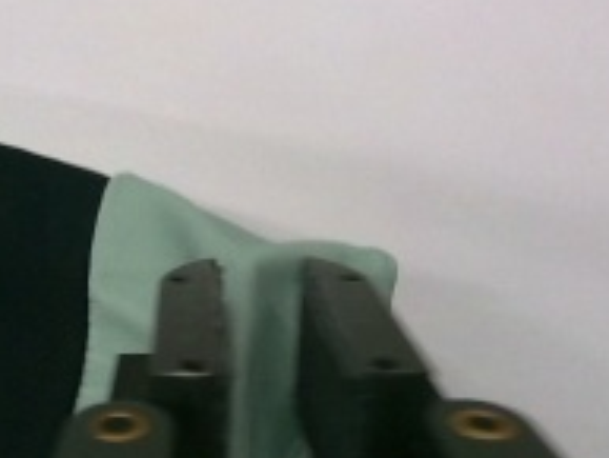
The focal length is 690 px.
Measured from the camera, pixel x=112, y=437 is 0.07 metres away.
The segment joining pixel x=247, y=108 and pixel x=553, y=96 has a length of 0.09 metres.
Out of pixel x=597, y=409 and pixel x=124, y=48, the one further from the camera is pixel x=124, y=48.
